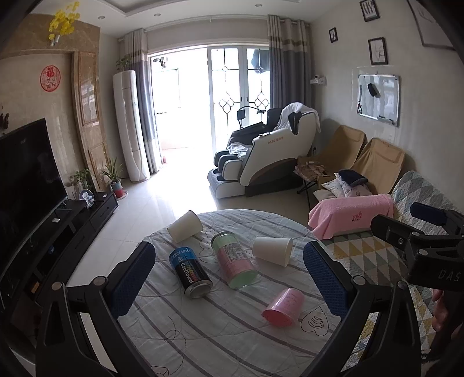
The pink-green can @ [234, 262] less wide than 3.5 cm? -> Nope
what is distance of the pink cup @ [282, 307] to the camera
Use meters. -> 0.25 m
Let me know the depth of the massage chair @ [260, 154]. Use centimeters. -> 176 cm
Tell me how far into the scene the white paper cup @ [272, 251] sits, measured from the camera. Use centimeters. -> 39 cm
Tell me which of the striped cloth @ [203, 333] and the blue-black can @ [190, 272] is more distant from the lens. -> The blue-black can
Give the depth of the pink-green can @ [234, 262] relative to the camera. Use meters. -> 0.36 m
